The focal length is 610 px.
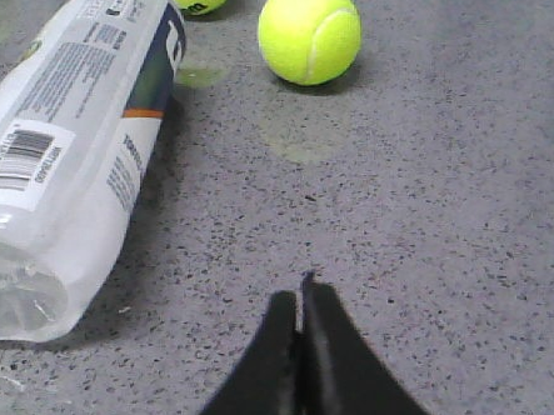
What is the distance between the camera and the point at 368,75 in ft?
1.386

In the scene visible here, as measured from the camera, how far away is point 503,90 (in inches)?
16.27

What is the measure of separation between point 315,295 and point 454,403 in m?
0.150

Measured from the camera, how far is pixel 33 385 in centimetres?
23.6

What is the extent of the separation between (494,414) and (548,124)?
0.217 meters

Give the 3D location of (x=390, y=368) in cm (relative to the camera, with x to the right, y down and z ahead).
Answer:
(4.5, 6.3, 24.5)

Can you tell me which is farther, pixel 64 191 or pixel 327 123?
pixel 327 123

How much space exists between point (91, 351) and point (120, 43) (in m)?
0.146

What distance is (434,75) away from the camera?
1.394ft

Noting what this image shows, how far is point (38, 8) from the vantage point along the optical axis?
1.584 feet

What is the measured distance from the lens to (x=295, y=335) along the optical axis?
96 mm

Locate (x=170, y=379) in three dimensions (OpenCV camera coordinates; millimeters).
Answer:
(-40, 65, 240)

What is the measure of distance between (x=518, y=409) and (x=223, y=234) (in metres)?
0.146

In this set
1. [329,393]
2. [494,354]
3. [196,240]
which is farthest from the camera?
[196,240]

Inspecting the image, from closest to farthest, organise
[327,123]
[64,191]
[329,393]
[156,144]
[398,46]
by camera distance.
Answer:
[329,393], [64,191], [156,144], [327,123], [398,46]

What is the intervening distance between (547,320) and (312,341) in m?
0.208

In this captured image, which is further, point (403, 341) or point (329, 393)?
point (403, 341)

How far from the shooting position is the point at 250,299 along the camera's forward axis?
0.882 feet

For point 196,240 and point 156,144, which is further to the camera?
point 156,144

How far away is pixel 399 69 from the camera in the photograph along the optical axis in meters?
0.431

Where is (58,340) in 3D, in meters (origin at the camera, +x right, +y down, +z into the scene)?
(-0.086, 0.052, 0.252)

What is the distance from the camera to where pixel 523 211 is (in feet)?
1.045
